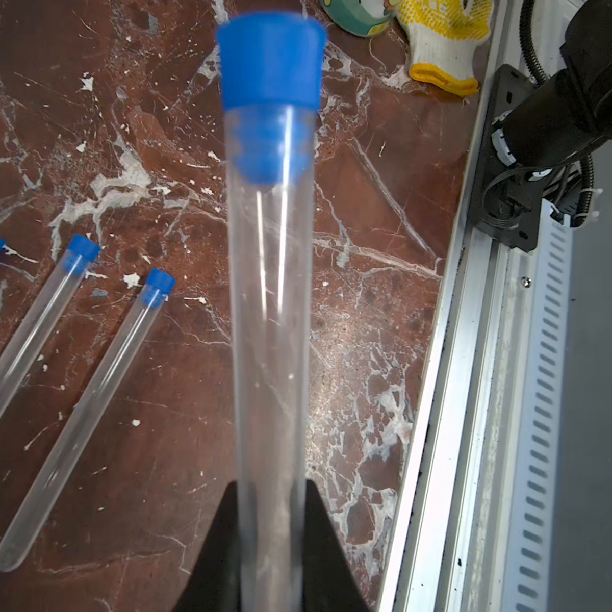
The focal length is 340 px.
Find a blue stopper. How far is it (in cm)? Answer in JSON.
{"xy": [271, 45], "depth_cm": 5.0}
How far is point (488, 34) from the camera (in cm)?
38.1
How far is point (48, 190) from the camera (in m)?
0.222
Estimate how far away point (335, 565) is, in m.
0.061
